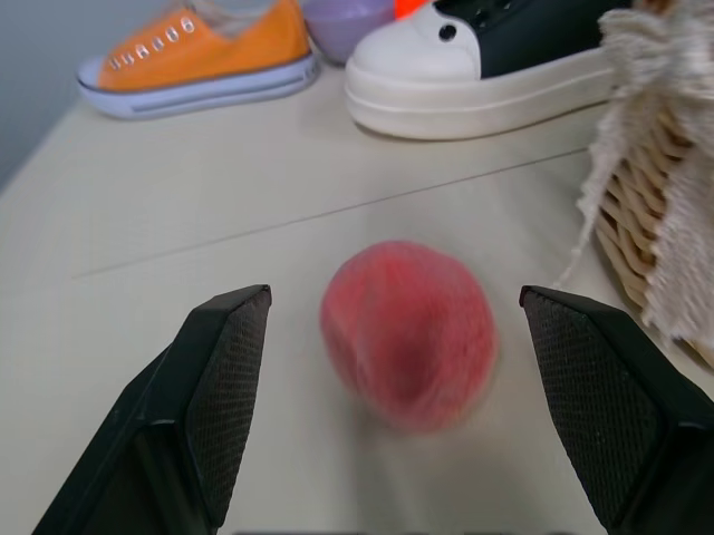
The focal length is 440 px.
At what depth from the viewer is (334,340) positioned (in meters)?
0.15

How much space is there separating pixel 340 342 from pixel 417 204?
131mm

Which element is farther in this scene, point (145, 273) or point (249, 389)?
point (145, 273)

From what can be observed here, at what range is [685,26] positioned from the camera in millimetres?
110

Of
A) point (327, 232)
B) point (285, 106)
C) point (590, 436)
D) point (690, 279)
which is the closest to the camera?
point (590, 436)

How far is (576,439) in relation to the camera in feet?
0.26

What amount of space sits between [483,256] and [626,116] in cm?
9.6

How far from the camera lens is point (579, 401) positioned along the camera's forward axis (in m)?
0.08

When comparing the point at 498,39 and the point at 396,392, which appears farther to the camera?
the point at 498,39

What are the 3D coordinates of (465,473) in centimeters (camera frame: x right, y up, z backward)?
(3.6, -6.8, -14.5)

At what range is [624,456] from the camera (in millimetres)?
66

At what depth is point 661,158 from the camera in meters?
0.13

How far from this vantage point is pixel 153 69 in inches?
17.09

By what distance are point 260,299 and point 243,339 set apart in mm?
16

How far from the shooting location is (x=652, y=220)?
144mm

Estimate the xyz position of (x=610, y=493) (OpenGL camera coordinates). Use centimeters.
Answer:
(4.0, -3.6, -6.9)

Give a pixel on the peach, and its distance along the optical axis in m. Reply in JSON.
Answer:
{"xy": [408, 348], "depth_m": 0.135}

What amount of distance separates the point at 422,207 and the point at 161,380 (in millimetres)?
208
